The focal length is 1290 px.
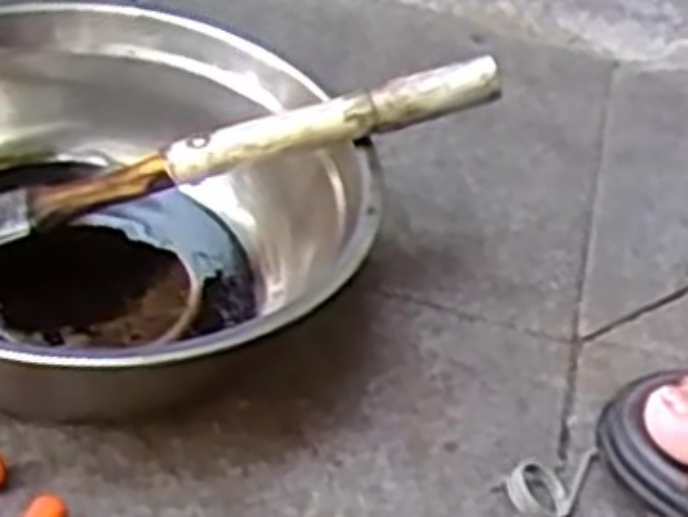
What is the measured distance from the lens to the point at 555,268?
0.669m

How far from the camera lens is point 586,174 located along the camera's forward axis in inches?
29.03

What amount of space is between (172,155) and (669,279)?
268mm

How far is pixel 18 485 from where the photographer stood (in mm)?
511

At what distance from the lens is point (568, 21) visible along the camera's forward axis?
838 mm

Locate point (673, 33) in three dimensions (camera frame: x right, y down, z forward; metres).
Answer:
(0.211, -0.144, 0.835)

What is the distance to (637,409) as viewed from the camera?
21.38 inches

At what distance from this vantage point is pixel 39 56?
64.4 cm

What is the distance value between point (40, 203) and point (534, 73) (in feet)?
1.142

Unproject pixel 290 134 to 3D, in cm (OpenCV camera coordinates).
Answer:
(-2.4, -5.5, 57.7)

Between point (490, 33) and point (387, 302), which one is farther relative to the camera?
point (490, 33)

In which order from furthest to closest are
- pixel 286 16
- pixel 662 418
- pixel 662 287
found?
pixel 286 16 > pixel 662 287 > pixel 662 418

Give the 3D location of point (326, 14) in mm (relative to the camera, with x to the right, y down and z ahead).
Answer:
(-11, -153, 817)

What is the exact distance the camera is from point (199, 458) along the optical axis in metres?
0.537

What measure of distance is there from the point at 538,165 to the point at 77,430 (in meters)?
0.326

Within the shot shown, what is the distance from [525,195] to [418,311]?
12.1 cm

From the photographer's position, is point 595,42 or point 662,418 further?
point 595,42

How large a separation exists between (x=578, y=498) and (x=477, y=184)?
22.0 centimetres

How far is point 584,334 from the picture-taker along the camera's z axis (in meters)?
0.633

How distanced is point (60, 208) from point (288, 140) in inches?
4.16

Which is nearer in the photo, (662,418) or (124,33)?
(662,418)

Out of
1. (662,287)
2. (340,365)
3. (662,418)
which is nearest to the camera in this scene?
(662,418)

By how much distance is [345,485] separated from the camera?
53.8 centimetres
